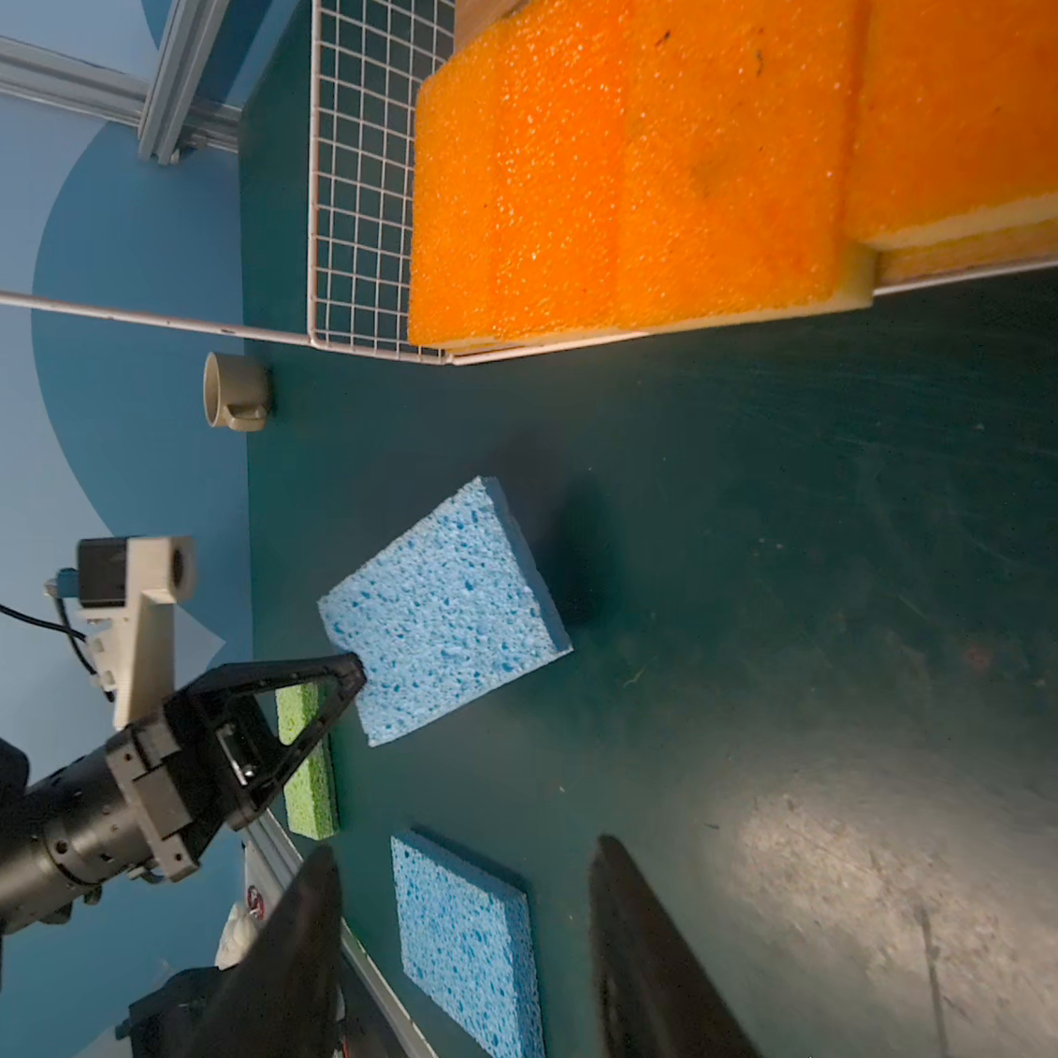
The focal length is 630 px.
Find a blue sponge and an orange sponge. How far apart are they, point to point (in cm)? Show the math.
Blue sponge: at (442, 614), depth ≈ 27.9 cm
Orange sponge: at (742, 87), depth ≈ 16.3 cm
Gap in the image plane ≈ 16.4 cm
Depth gap = 27.9 - 16.3 = 11.6 cm
Straight-line distance = sqrt(gap in the image plane^2 + depth gap^2) = sqrt(16.4^2 + 11.6^2) = 20.1 cm
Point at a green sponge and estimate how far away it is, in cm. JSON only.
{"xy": [311, 812], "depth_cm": 49.9}
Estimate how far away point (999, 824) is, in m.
0.151
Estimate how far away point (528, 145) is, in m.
0.234
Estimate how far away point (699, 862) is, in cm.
22.2
